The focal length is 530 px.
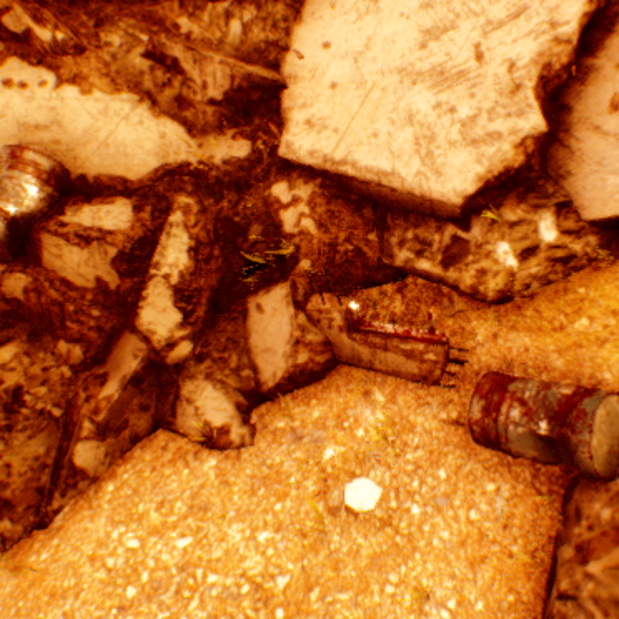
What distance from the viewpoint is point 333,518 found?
156 inches

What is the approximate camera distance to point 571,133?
404 cm

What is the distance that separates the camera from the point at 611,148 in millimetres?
3810

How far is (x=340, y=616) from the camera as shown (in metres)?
3.65

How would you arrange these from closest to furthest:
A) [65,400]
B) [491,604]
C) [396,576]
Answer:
[491,604]
[396,576]
[65,400]

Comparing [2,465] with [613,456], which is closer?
[613,456]

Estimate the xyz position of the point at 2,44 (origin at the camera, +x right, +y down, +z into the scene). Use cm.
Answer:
(-281, -251, 523)

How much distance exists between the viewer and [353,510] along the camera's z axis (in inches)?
154

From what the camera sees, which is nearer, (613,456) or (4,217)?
(613,456)

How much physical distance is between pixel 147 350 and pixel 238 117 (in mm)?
2419

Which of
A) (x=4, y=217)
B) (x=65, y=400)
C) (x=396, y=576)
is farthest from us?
(x=65, y=400)

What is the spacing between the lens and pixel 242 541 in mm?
3986

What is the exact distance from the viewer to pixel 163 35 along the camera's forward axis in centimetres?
536

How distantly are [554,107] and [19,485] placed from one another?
17.3ft

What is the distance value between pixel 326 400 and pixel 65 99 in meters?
3.74

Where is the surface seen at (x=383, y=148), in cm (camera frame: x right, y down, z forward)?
(63, -135, 429)

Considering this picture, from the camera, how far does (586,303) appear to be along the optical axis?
12.9 ft

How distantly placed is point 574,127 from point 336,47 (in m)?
2.29

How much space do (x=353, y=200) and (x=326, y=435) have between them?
204 cm

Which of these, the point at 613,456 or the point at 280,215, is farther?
the point at 280,215

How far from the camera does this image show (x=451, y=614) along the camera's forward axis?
3.49 meters

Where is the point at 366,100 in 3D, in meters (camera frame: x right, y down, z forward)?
(0.52, -1.85, 4.50)

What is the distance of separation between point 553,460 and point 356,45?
3.85 meters
